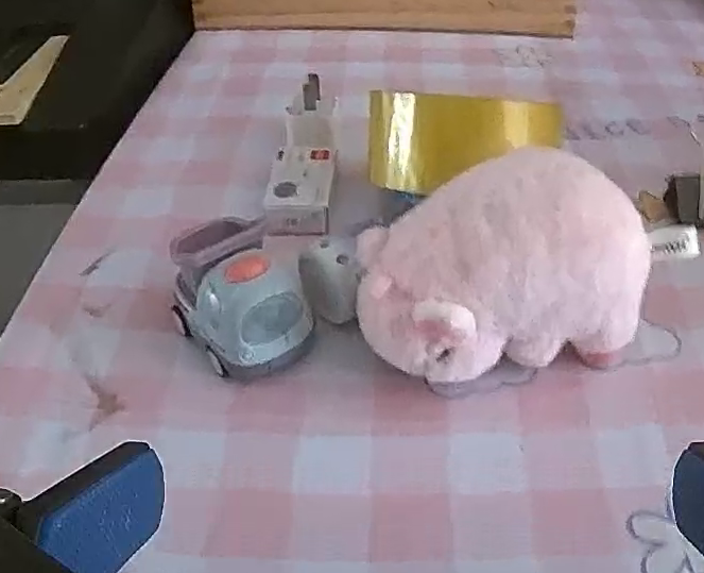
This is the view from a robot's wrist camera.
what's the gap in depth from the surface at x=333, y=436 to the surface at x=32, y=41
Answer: 25.1 cm.
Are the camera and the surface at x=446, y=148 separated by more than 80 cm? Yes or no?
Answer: No.
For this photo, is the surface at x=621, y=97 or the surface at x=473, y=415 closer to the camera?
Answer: The surface at x=473, y=415.
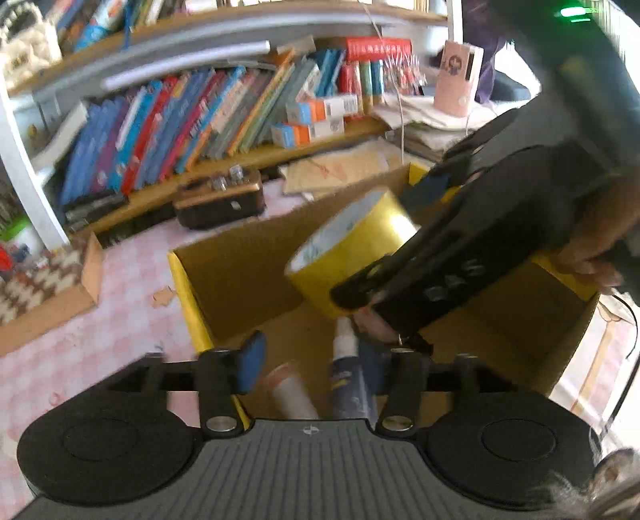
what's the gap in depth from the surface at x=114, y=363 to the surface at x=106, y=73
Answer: 13.5 cm.
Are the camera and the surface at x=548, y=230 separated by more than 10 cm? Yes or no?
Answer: No.
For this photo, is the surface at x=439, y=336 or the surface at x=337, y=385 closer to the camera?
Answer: The surface at x=337, y=385.
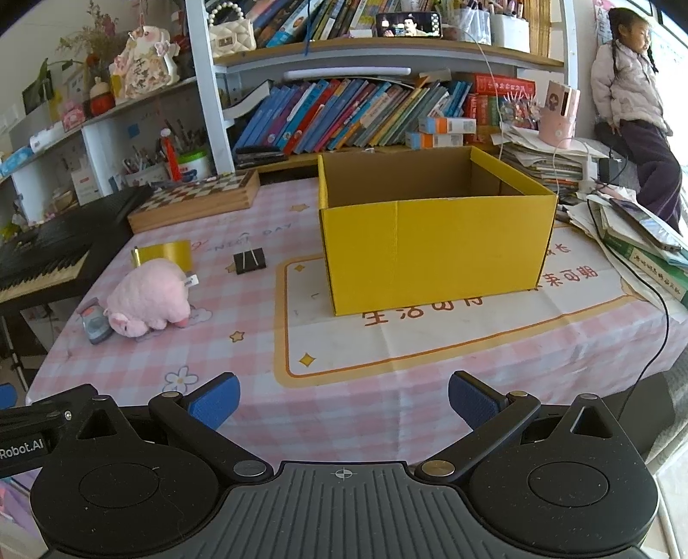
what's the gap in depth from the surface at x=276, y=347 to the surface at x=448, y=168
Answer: 14.3 cm.
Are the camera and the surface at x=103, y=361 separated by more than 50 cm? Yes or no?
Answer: No.
